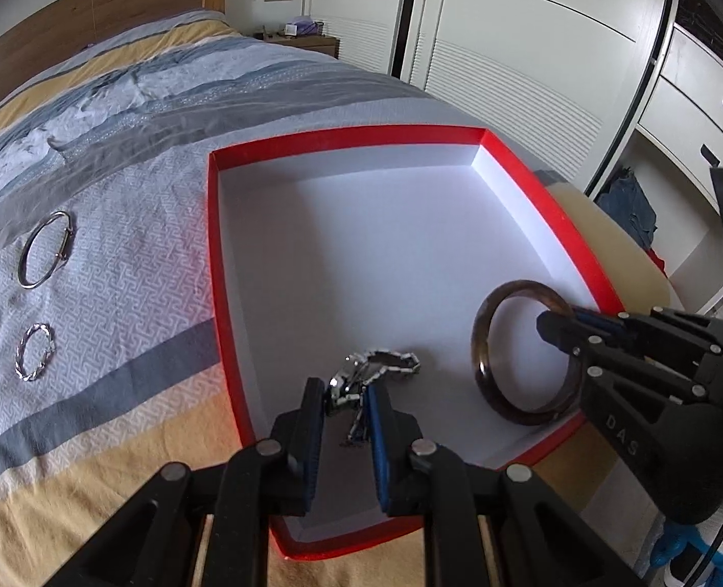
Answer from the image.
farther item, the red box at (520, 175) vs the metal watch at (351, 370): the red box
